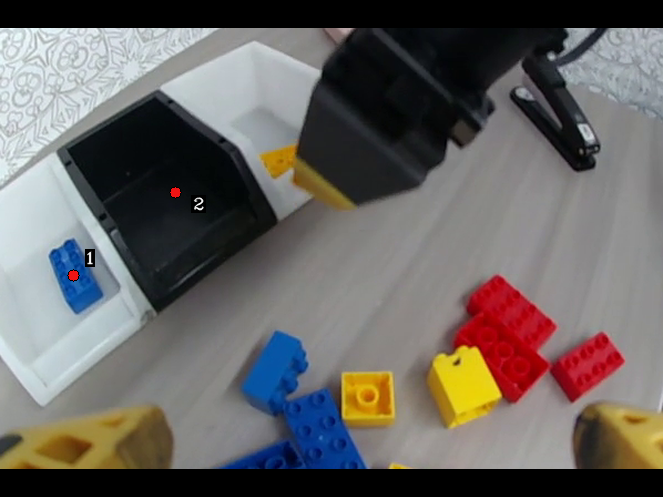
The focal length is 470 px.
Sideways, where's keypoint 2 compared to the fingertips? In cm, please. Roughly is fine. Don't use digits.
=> Eighteen centimetres left.
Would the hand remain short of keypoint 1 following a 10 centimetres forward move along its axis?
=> Yes.
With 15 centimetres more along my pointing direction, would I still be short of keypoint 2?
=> Yes.
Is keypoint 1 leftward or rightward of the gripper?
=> Left.
